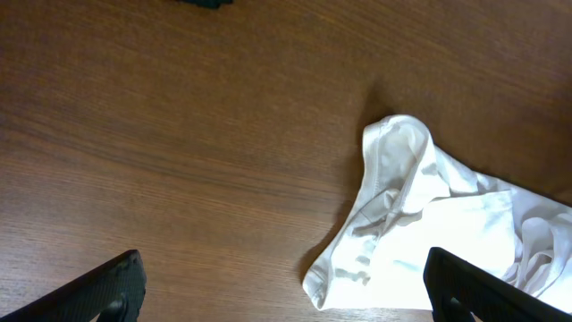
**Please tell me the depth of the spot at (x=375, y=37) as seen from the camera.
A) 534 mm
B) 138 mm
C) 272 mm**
C)

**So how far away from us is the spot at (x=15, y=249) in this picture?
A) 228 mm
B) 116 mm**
A)

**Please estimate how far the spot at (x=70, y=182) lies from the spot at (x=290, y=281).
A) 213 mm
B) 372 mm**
A)

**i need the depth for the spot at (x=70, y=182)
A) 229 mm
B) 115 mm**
A)

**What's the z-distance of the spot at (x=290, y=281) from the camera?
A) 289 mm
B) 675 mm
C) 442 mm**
A)

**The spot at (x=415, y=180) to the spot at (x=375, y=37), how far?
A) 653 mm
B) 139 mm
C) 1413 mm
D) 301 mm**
B)

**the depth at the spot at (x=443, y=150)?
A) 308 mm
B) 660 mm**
A)

